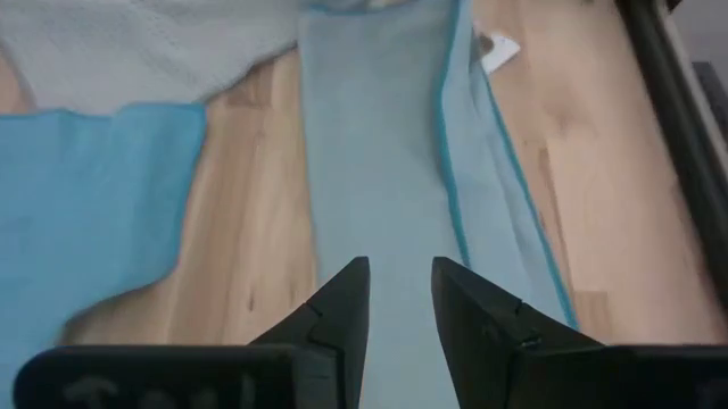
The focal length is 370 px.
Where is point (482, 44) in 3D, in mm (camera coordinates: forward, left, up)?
(331, -106, 146)

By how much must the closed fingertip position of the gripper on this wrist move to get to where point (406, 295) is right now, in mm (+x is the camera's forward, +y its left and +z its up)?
(132, -16, -40)

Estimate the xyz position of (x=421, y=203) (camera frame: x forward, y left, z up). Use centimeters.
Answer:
(26.8, -4.0, 0.2)

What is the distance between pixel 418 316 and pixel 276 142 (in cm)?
16.8

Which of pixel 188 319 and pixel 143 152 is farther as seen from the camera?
pixel 143 152

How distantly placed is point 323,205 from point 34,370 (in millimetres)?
232

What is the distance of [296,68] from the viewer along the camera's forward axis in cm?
32.1

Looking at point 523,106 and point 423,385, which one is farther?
point 523,106

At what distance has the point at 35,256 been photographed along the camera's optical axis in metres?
0.248

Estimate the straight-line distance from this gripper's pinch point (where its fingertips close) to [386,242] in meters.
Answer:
0.147

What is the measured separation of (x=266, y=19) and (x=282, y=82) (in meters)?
0.073

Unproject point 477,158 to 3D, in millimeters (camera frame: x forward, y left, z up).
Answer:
(284, -86, 37)

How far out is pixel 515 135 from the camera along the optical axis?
29.3cm

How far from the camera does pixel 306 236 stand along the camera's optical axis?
0.847 feet

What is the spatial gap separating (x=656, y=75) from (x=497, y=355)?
358 millimetres

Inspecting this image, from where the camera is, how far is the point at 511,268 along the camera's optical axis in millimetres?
250

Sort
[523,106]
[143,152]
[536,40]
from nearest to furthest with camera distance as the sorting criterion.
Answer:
[143,152] → [523,106] → [536,40]

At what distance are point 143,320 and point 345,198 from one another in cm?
15.4

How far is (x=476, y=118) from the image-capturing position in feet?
0.979

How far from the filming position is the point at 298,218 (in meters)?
0.264

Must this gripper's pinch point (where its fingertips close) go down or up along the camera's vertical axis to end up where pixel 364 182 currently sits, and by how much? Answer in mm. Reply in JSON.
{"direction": "up", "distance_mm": 37}

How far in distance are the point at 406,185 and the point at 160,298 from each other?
0.184 meters

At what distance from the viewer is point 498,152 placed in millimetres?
286

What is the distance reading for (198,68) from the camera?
31.5cm

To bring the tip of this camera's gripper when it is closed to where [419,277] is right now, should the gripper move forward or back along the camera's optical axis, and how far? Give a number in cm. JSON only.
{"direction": "forward", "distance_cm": 13.7}

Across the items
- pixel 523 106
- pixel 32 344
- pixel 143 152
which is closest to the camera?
pixel 32 344

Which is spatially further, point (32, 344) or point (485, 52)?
point (485, 52)
